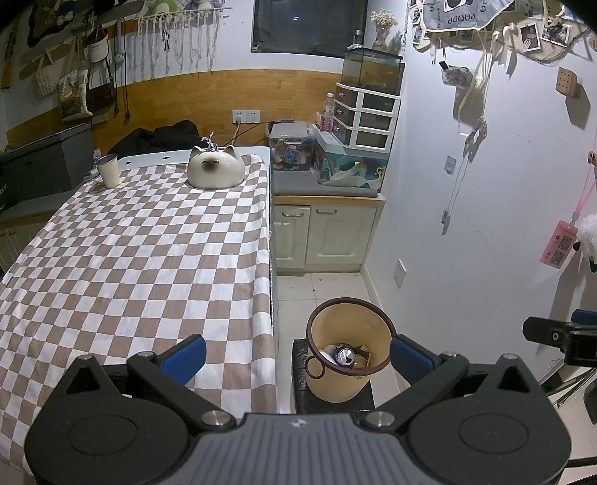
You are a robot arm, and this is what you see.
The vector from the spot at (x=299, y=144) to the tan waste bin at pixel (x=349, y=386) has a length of 1.146 metres.
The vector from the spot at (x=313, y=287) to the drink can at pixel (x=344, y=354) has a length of 0.744 metres.
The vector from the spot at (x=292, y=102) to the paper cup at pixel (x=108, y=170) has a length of 1.178 metres.
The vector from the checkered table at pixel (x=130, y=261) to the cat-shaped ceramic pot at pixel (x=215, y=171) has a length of 0.357 metres.
